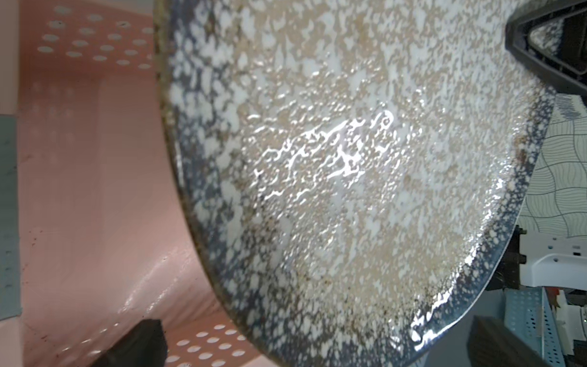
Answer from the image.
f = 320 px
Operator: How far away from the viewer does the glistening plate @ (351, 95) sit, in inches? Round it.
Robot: 5 in
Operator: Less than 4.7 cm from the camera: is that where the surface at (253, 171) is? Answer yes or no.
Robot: No
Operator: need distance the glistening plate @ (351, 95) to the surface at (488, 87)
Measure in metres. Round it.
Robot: 0.12 m
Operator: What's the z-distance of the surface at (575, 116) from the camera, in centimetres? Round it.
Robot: 59 cm
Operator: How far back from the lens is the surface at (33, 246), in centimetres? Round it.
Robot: 22 cm
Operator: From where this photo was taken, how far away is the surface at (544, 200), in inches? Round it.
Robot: 27 in
